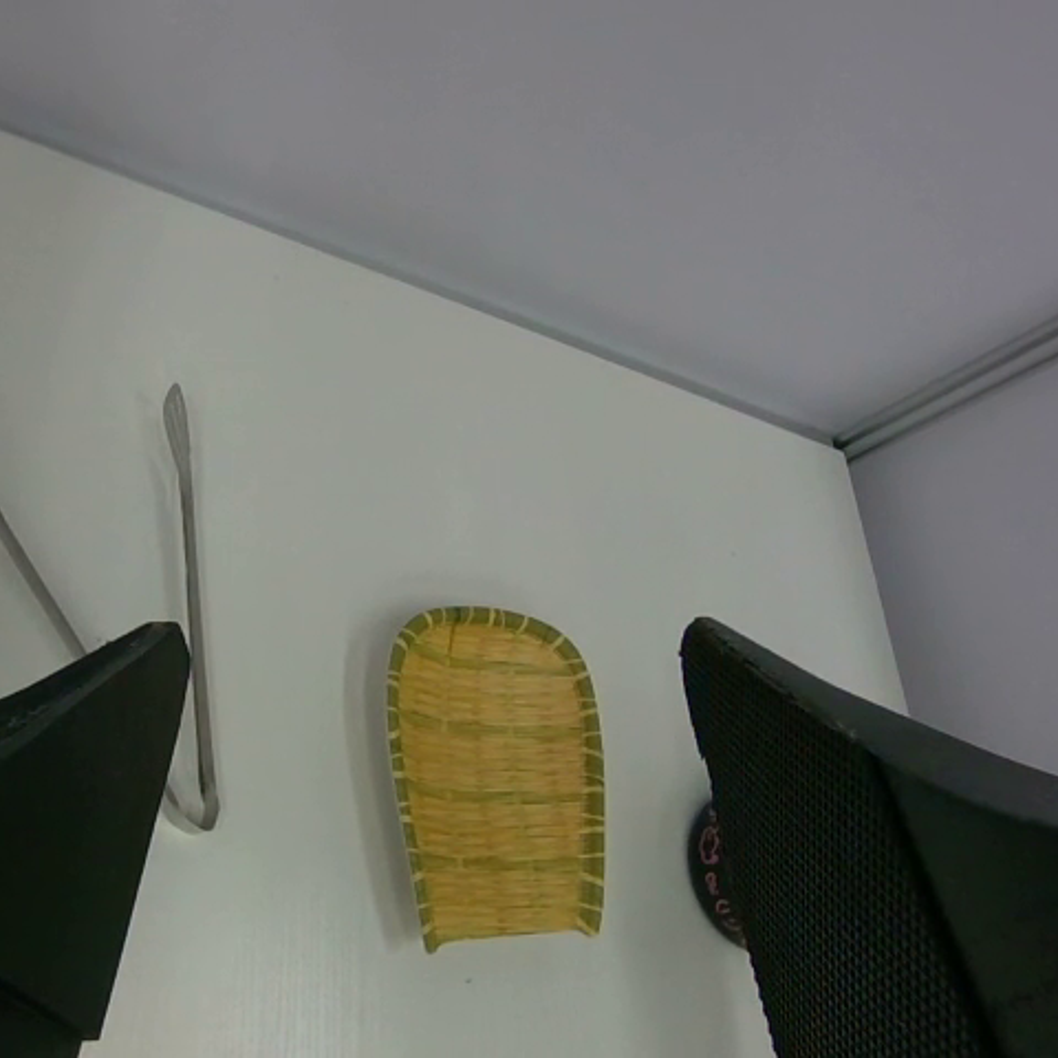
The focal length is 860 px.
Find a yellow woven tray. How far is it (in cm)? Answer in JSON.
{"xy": [494, 728], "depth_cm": 59.7}
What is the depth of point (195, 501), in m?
0.560
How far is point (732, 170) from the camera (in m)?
0.665
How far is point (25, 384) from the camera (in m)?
0.533
